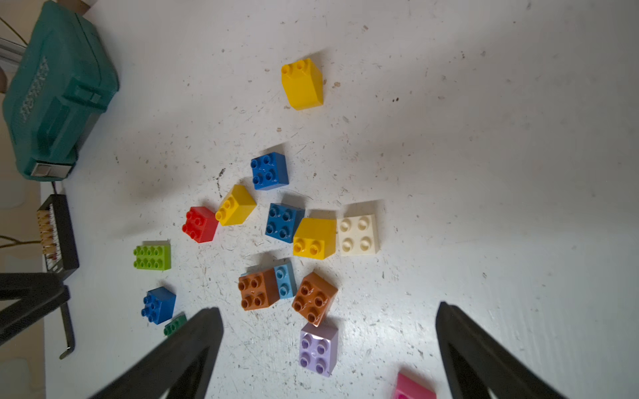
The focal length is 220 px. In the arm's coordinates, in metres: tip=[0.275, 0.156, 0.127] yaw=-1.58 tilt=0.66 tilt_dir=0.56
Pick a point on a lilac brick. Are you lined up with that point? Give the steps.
Lilac brick: at (318, 348)
Going straight down, the gripper lands at: (376, 264)
Offset right in the picture ≈ -0.049 m
Offset up in the picture ≈ -0.071 m
Picture right, in the arm's axes = (cos(yaw), sin(yaw)) = (cos(-1.58), sin(-1.58)) = (-0.009, -1.000)
Picture up, in the arm's axes = (-sin(yaw), cos(yaw)) = (1.000, -0.009)
Move = offset right × picture right + offset up × picture up = -0.049 × (-0.009, -1.000) + (-0.071) × (1.000, -0.009) = (-0.071, 0.050) m
Goal = tip + move = (0.275, 0.156) + (-0.071, 0.050) = (0.204, 0.206) m
Distance to move = √((-0.071)² + 0.050²) = 0.087 m
Lined up (within 0.02 m)? 0.087 ≥ 0.02, so no
